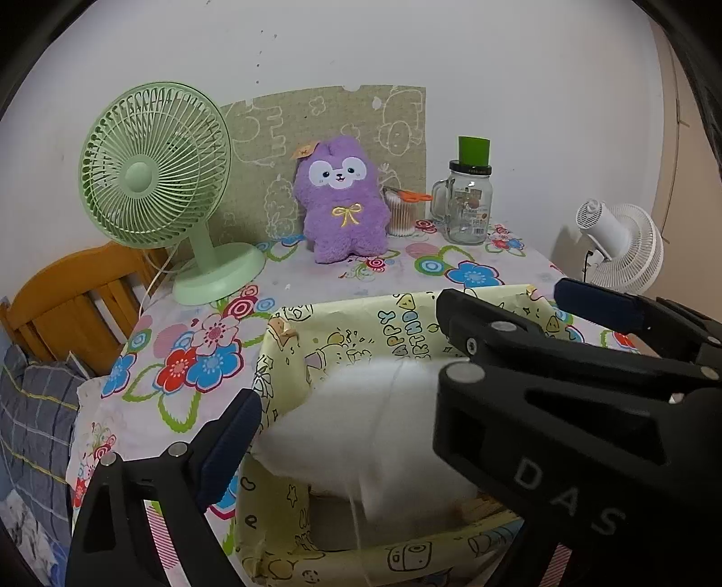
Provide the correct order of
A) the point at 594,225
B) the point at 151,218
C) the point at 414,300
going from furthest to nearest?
the point at 594,225
the point at 151,218
the point at 414,300

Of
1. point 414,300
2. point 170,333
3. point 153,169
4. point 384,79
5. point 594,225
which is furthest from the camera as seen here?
point 594,225

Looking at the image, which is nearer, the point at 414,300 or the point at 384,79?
the point at 414,300

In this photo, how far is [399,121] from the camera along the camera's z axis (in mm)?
417

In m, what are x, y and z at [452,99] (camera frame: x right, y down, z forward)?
(0.171, -0.417, 0.397)

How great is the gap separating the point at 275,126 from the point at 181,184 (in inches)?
9.56

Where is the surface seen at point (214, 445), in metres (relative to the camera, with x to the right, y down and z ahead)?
(-0.047, 0.040, 0.071)

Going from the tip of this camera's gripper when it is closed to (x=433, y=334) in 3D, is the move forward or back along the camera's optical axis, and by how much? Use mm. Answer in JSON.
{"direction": "forward", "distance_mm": 64}

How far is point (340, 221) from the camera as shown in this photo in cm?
38.6

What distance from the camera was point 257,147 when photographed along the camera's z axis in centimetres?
39.9

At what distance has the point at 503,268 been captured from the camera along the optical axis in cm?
38.3

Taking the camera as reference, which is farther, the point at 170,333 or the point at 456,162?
the point at 456,162

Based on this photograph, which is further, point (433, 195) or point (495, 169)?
point (495, 169)

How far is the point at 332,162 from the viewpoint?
38.5cm

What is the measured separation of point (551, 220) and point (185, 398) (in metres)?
0.86

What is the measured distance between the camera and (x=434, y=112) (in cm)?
41.2

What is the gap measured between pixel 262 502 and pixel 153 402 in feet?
0.74

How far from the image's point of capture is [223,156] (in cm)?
24.9

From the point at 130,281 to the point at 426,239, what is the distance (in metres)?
0.65

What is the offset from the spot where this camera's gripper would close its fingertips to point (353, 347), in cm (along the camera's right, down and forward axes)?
(-0.8, -1.3, 6.3)

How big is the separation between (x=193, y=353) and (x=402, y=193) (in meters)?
0.40

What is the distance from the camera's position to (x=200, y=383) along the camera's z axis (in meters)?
0.25

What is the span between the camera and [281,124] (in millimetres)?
384

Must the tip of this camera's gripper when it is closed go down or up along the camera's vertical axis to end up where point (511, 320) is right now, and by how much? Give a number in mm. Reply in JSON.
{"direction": "up", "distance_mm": 33}

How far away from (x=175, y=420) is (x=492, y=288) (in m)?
0.30

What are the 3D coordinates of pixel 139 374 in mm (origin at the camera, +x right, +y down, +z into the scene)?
(-279, 74, 256)

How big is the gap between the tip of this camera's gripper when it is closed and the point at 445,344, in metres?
0.09
